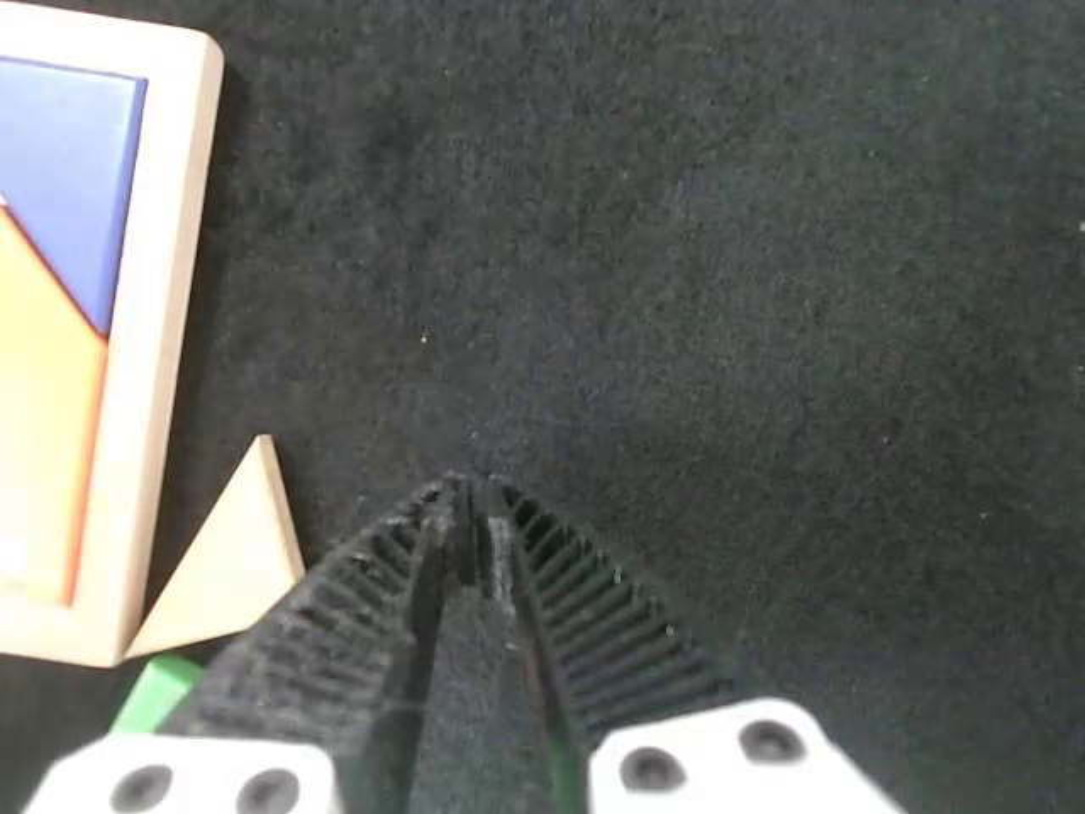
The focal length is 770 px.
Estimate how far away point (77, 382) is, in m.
0.157
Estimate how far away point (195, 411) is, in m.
0.165
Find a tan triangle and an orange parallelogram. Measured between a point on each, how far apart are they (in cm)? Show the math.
Tan triangle: at (239, 567), depth ≈ 15.8 cm
Orange parallelogram: at (51, 348), depth ≈ 15.7 cm
Offset in the image plane ≈ 5.8 cm
Depth offset = 15.8 − 15.7 = 0.1 cm
Straight-line distance = √(offset in the image plane² + depth offset²) = √(5.8² + 0.1²) = 5.8 cm
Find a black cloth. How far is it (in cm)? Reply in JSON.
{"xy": [714, 270], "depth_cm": 16.6}
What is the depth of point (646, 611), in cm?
9.9
